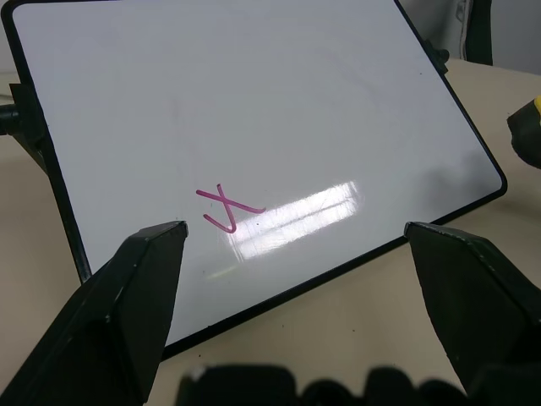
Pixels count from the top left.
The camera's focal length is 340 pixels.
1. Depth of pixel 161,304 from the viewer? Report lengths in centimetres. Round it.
8 cm
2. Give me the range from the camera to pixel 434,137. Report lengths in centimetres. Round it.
24 cm
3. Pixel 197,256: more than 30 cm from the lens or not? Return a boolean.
False
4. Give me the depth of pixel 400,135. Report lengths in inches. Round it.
9 in
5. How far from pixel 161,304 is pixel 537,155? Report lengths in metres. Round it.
0.20 m
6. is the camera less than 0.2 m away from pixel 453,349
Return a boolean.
True
